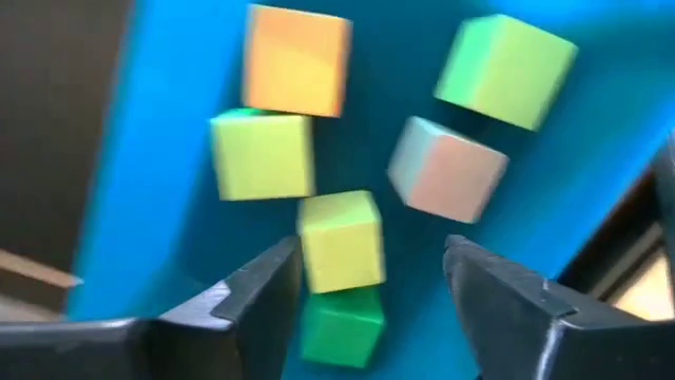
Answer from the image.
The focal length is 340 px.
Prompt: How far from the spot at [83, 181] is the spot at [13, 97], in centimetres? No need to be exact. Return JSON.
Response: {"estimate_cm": 4}

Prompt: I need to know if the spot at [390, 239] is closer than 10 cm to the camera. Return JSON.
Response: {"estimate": false}

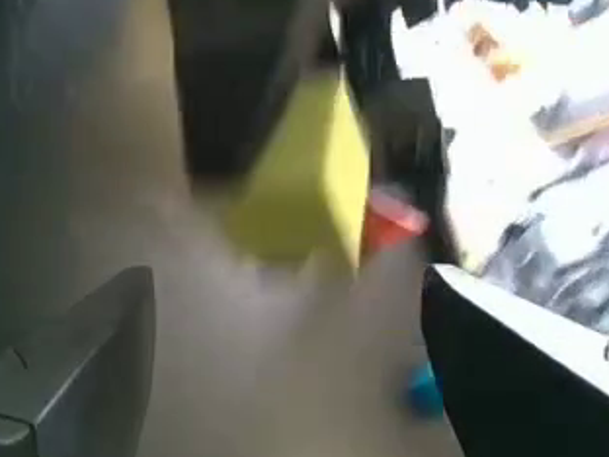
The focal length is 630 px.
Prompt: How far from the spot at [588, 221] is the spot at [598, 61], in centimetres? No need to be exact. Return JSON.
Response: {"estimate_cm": 72}

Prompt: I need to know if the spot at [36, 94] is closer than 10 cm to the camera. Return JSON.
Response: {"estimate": false}

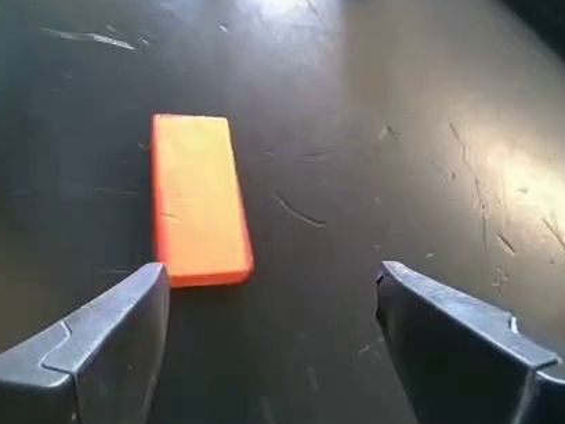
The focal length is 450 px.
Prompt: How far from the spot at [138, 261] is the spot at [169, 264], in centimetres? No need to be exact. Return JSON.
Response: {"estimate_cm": 2}

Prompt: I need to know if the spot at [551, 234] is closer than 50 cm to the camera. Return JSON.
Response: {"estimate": true}

